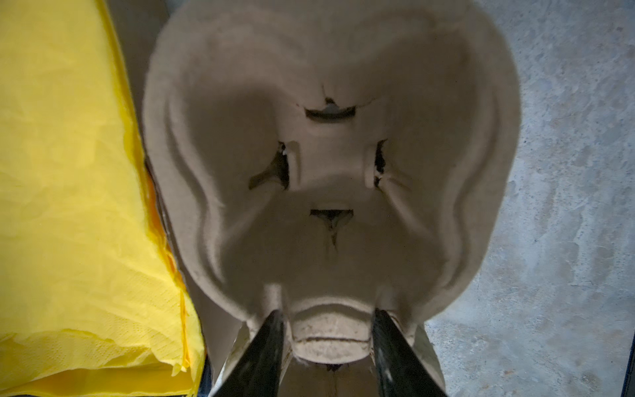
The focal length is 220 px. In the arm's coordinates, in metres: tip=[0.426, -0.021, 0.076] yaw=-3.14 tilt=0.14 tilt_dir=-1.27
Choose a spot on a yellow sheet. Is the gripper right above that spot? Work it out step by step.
Yellow sheet: pixel (100, 331)
Going straight down, the gripper lands at: (324, 323)
Offset right in the image ≈ -0.142 m
Offset up in the image ≈ -0.043 m
Image right, in the arm's axes = (cos(yaw), sin(yaw)) = (cos(-3.14), sin(-3.14)) = (-1.000, -0.002)
Image up, in the arm's axes = (-sin(yaw), cos(yaw)) = (0.002, -1.000)
Move = offset right × image right + offset up × image up = -0.142 × (-1.000, -0.002) + (-0.043) × (0.002, -1.000) = (0.142, 0.043) m
Target = tip + move = (0.426, -0.021) + (0.142, 0.043) = (0.568, 0.022) m
Distance to move = √(0.142² + 0.043²) = 0.148 m
Lined up (within 0.02 m)? 0.148 ≥ 0.02, so no
